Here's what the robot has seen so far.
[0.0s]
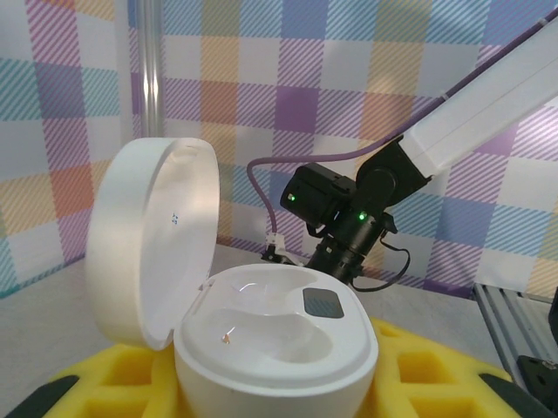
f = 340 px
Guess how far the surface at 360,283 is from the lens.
25.2 in
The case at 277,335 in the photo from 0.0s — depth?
2.4 in
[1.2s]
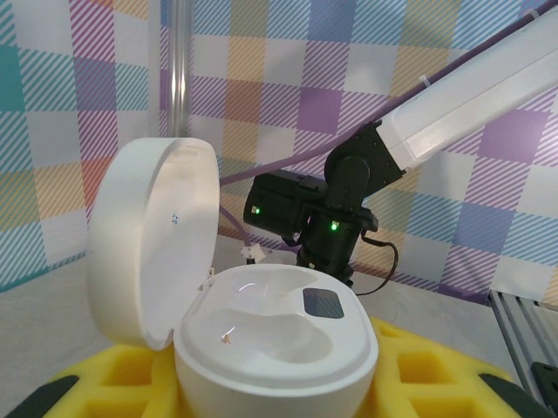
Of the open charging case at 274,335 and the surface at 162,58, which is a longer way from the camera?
The surface at 162,58
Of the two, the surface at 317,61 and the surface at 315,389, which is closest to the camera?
The surface at 315,389
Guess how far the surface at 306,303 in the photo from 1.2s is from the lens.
2.9 in
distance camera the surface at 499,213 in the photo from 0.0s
24.6 in
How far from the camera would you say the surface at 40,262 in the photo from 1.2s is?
22.8 in
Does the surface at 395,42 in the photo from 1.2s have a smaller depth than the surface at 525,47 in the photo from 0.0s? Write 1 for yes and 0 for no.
0
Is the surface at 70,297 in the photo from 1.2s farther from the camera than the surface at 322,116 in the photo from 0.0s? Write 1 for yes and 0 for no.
0
